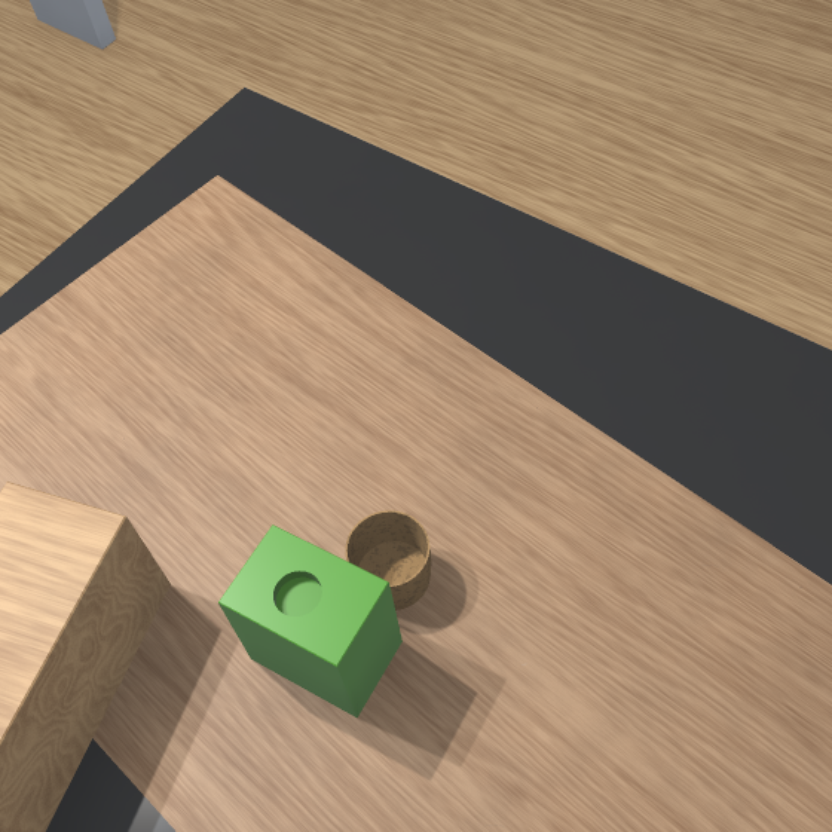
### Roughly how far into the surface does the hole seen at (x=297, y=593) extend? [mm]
approximately 7 mm

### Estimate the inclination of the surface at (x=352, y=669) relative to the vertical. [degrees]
approximately 0 degrees

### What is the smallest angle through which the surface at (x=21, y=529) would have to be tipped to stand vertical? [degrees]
approximately 90 degrees

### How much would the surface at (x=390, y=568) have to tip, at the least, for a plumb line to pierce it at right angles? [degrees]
approximately 0 degrees

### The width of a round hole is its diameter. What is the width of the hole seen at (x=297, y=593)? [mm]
approximately 23 mm

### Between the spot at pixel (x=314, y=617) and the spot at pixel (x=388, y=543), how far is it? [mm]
approximately 107 mm

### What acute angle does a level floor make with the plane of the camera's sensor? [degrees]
approximately 34 degrees

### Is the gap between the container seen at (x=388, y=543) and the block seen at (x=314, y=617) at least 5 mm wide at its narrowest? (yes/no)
yes

